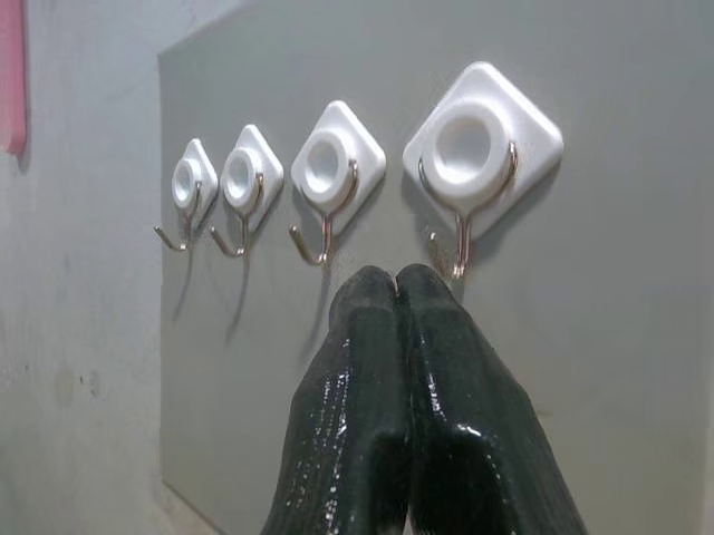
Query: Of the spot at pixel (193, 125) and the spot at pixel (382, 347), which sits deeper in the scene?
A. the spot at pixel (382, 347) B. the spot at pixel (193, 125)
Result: B
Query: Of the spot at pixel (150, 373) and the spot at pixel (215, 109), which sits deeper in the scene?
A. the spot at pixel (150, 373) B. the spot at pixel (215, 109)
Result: A
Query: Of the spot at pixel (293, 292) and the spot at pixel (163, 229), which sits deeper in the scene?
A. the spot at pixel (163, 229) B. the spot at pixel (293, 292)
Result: A
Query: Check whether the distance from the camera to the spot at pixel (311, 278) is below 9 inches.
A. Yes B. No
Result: A
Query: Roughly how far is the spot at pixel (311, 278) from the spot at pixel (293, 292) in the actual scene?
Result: 0.6 inches
